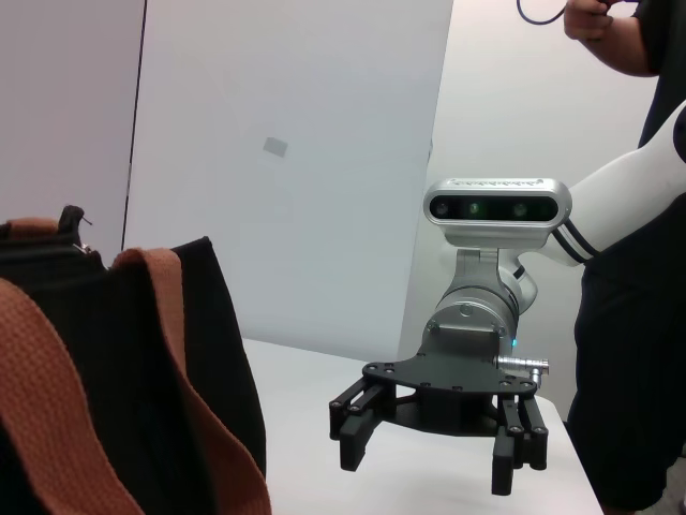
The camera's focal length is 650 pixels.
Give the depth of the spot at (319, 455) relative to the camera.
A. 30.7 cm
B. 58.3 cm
B. 58.3 cm
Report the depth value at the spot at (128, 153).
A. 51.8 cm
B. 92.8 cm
B. 92.8 cm
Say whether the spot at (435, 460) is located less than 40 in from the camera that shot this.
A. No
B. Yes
B. Yes
